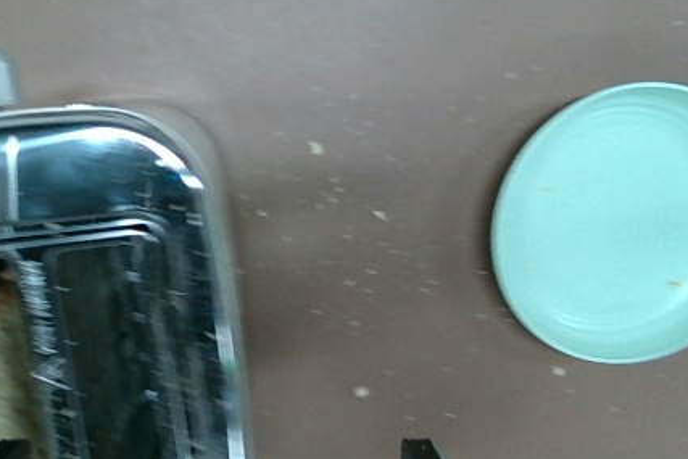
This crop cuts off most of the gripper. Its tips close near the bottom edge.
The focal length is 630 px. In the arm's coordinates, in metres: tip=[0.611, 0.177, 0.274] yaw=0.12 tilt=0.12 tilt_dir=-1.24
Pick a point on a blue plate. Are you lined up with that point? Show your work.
Blue plate: at (630, 216)
Going straight down, the gripper lands at: (226, 317)
Error right in the image ≈ 0.282 m
Error up in the image ≈ -0.003 m
Image right, in the arm's axes = (cos(yaw), sin(yaw)) = (cos(0.12), sin(0.12)) = (0.993, 0.120)
Image up, in the arm's axes = (-sin(yaw), cos(yaw)) = (-0.120, 0.993)
Move = error right * image right + error up * image up = 0.282 * (0.993, 0.120) + (-0.003) * (-0.120, 0.993) = (0.280, 0.031) m
New position = tip + move = (0.611, 0.177) + (0.280, 0.031) = (0.891, 0.208) m
Distance to move = sqrt(0.280^2 + 0.031^2) = 0.282 m
Lined up (within 0.02 m)? 0.282 >= 0.02, so no
